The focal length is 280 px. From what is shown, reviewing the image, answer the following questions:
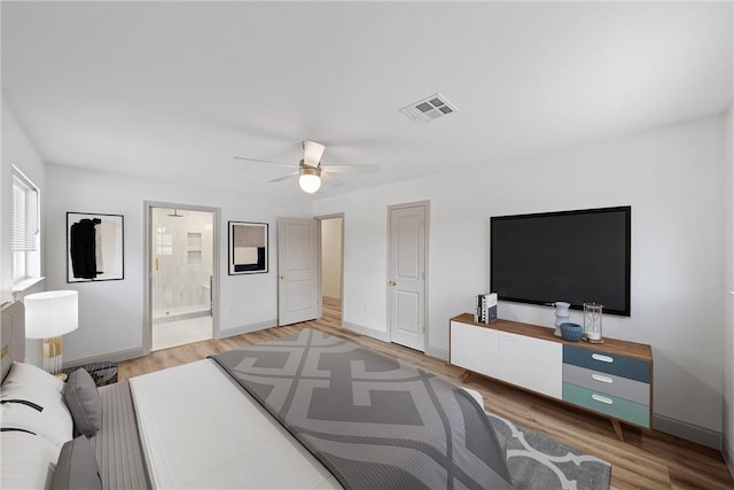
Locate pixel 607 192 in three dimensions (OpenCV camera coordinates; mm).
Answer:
(2154, -473, 2504)

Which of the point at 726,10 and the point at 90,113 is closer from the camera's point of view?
the point at 726,10

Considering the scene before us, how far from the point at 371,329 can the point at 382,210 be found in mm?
1951

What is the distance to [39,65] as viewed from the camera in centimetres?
146

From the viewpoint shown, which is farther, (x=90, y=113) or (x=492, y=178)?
(x=492, y=178)

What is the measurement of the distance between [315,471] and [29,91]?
8.79 feet

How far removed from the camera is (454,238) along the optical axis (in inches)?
140

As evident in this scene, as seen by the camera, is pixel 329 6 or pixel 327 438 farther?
pixel 327 438

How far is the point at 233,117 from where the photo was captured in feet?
6.75

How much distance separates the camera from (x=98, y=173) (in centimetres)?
344

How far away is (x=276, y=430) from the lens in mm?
1465

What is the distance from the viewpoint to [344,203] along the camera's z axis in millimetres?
5023

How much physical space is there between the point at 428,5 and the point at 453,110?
0.93 metres

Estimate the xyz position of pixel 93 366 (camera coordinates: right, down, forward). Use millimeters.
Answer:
(-2575, 1144, 2629)

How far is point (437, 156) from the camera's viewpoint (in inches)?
116

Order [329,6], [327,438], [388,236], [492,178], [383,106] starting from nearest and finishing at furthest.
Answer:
[329,6] < [327,438] < [383,106] < [492,178] < [388,236]

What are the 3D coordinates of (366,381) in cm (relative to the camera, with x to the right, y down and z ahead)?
(0, 92, 188)

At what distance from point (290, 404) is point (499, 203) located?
2.84m

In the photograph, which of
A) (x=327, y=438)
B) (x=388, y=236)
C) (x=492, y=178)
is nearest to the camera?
(x=327, y=438)

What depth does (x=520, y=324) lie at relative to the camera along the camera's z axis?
294 cm

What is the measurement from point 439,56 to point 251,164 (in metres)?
2.46

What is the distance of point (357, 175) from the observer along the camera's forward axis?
3.76 m

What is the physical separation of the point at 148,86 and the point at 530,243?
336cm
